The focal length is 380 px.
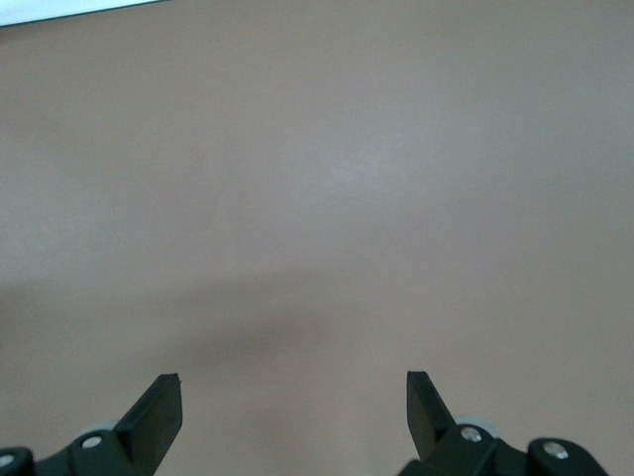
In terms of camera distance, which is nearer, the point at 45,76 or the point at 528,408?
the point at 45,76

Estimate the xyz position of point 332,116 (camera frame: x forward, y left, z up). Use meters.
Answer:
(0.640, -0.021, 0.206)

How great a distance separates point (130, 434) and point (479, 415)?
70.8 centimetres

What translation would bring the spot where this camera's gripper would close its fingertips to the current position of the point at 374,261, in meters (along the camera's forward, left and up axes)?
(0.499, -0.106, 0.022)

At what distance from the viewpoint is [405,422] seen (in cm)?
68.1

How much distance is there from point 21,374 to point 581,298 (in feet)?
3.271

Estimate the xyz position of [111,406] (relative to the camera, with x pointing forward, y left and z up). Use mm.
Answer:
(676, 371, -296)

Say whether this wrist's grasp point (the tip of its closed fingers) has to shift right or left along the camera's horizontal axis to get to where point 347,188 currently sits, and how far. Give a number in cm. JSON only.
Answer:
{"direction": "right", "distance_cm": 5.8}

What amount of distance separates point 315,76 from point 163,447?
60.9cm

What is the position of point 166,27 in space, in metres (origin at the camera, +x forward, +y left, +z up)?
(0.629, 0.253, 0.352)

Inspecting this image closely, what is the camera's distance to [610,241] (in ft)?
2.153

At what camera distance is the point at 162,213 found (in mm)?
655

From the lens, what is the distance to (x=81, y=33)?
0.630m

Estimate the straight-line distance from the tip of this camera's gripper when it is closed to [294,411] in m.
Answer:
0.571

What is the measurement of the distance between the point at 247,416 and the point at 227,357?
0.113 m

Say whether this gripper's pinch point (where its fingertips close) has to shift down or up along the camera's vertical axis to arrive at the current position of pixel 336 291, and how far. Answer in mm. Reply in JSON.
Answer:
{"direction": "down", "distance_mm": 30}

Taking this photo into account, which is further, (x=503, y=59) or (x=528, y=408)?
(x=528, y=408)

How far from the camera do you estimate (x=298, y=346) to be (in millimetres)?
673

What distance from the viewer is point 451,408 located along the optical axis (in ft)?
2.226

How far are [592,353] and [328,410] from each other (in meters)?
0.479

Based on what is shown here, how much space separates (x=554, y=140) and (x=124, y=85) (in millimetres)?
730

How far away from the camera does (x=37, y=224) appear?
654 mm

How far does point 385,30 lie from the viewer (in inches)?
24.74

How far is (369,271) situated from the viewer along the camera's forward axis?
0.665 m

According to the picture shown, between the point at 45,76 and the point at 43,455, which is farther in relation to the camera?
the point at 43,455
